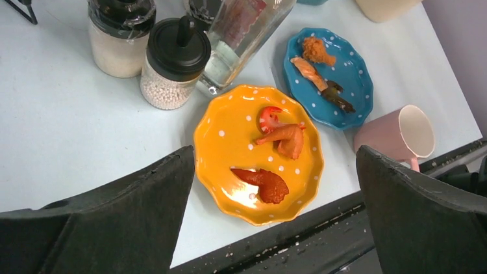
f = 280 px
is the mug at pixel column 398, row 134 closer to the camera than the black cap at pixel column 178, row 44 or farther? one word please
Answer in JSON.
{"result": "farther"}

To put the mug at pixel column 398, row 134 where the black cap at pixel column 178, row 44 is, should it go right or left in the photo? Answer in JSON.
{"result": "left"}

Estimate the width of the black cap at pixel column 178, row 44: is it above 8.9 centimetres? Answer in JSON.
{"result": false}

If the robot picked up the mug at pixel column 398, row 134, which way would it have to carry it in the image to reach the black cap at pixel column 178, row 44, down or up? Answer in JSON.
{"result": "up"}

